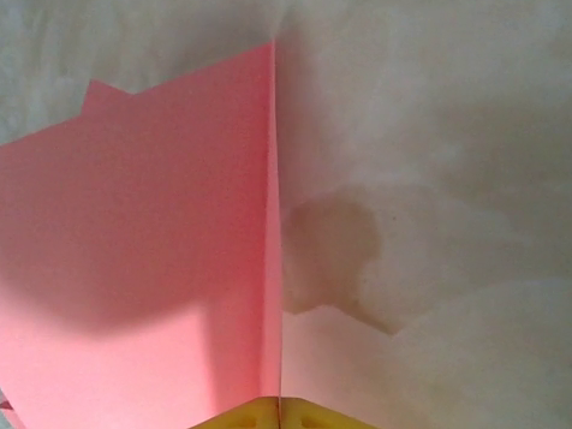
Question: Distance of the spot at (425, 236) from the lens?
Answer: Around 8.5 centimeters

Question: the spot at (534, 343) or the spot at (200, 154) nearer to camera
Answer: The spot at (534, 343)

Question: If you measured straight from the spot at (200, 154) to the spot at (120, 286) with a ruler, what would you get?
Answer: Around 3.6 centimeters

Question: Out of the spot at (502, 141) and the spot at (257, 260), which is closer in?
Answer: The spot at (502, 141)

Question: Say the depth of the spot at (299, 224).
Answer: Around 10.7 centimeters

Question: Is the spot at (120, 286) more than 5.9 centimeters from where the picture was taken?
Answer: Yes

